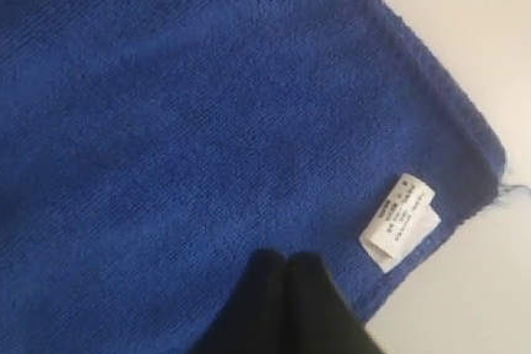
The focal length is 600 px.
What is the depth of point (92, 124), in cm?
16.5
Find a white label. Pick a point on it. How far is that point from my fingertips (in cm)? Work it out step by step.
Where the fingertips would meet: at (281, 301), depth ~ 12.0 cm
White label: at (399, 221), depth ~ 19.8 cm
Forward = object depth - fingertip depth = 19.8 - 12.0 = 7.8 cm
Right of the fingertips ~ 3.8 cm
Down from the fingertips ~ -0.6 cm
Distance = sqrt(forward**2 + right**2 + down**2) = sqrt(7.8**2 + 3.8**2 + (-0.6)**2) = 8.7 cm
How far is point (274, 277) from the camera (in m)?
0.103
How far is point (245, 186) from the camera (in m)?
0.177
